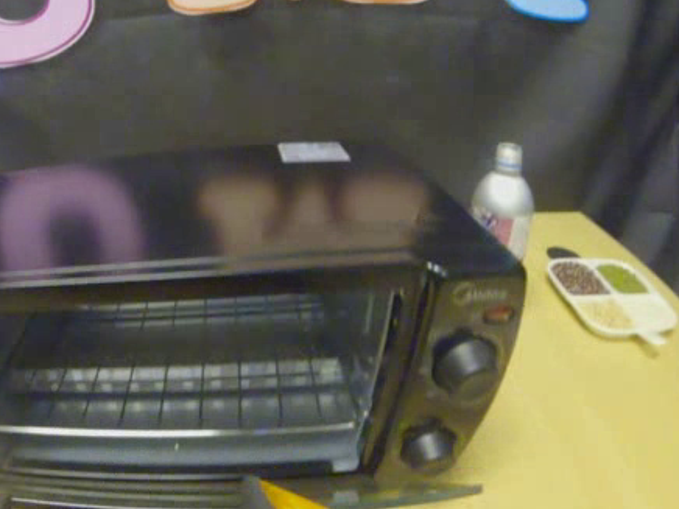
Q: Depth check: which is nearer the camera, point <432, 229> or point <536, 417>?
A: Point <432, 229>
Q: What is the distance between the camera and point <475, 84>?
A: 72.5 cm
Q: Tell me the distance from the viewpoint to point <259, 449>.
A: 29.4 cm
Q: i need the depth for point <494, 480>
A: 34.0 cm
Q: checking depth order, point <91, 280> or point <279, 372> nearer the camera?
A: Point <91, 280>
